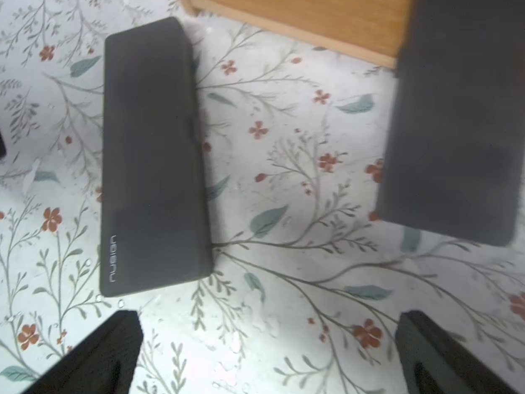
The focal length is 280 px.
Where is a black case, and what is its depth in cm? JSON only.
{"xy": [155, 229], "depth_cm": 19.3}
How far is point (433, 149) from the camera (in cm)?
16.6
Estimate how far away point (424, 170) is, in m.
0.166
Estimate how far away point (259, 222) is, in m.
0.203
